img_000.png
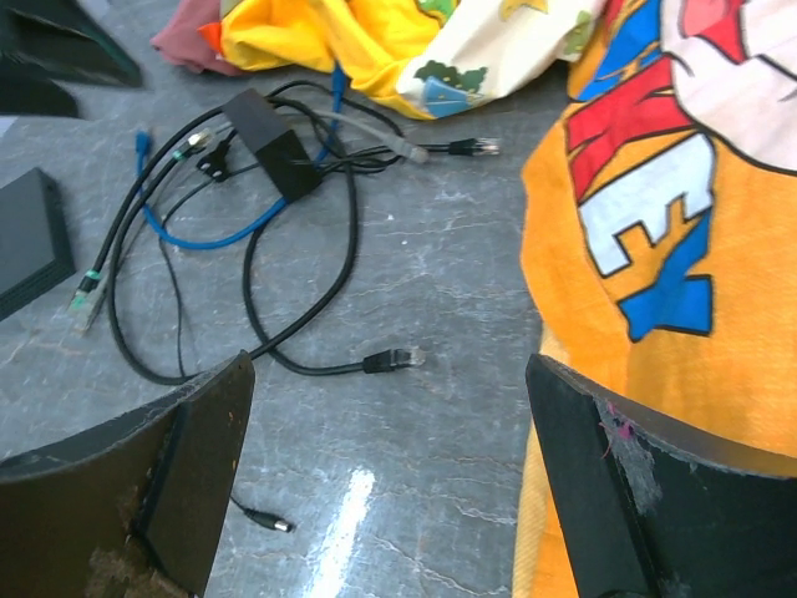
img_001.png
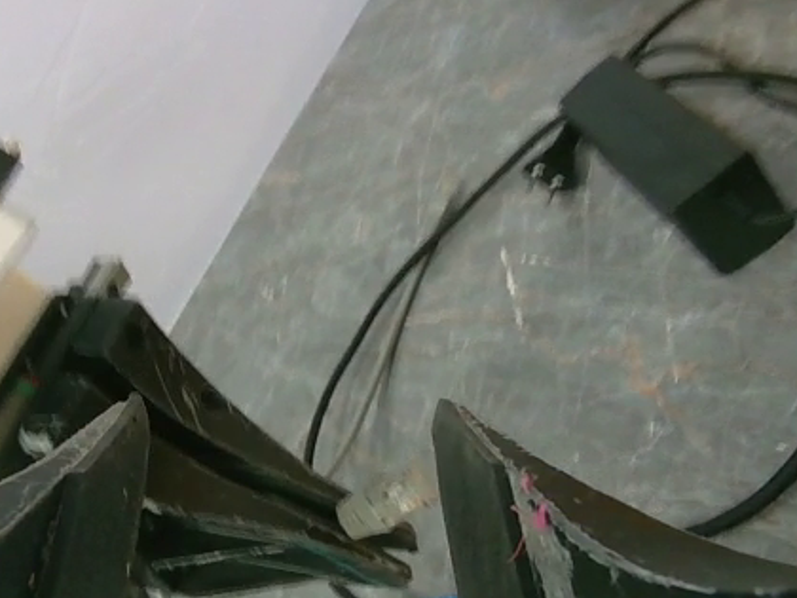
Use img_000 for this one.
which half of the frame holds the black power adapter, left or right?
left
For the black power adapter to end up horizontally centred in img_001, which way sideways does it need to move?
left
